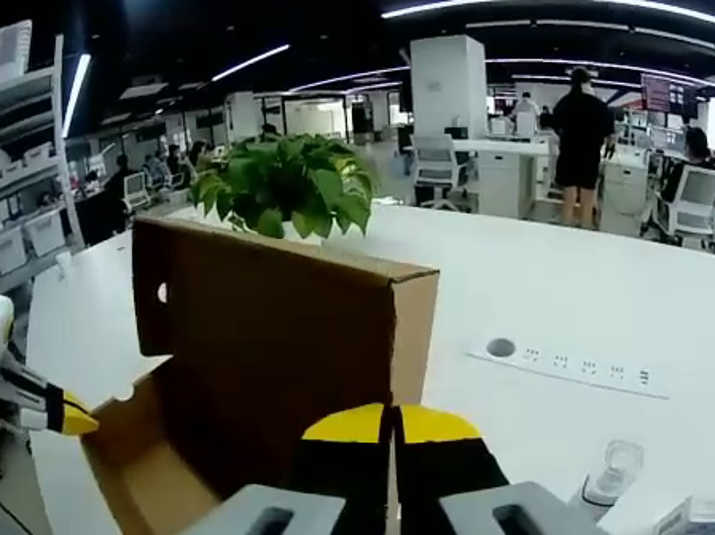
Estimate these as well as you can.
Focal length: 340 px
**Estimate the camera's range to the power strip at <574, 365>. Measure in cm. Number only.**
35.7

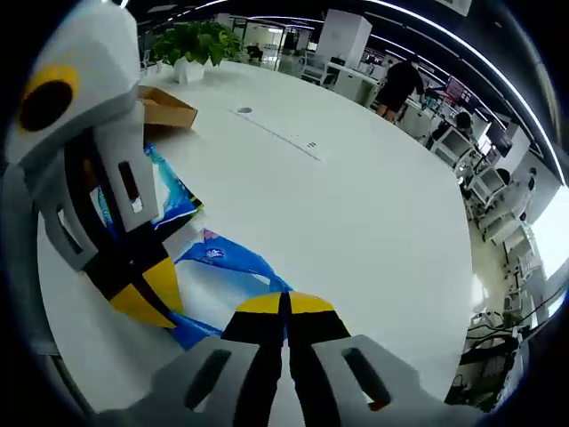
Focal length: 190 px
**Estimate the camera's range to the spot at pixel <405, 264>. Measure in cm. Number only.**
23.2

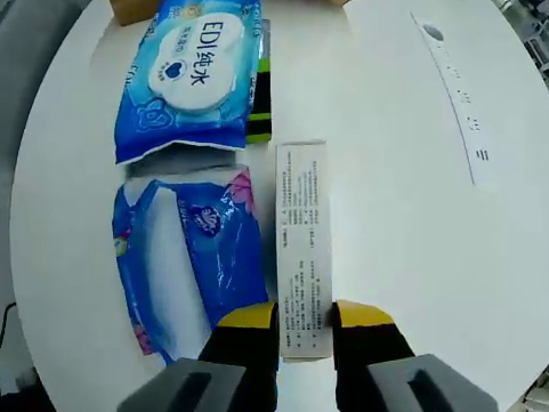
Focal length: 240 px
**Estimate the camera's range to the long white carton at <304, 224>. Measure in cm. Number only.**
12.2

